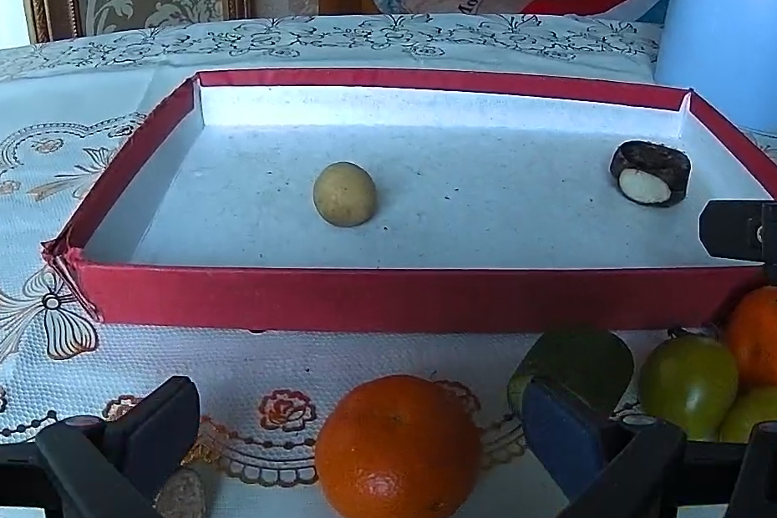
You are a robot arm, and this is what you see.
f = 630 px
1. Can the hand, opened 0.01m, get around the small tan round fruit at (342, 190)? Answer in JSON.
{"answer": false}
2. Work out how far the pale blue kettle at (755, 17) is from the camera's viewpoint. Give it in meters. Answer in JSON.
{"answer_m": 0.374}
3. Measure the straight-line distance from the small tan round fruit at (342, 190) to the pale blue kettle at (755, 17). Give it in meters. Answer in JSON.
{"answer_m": 0.347}
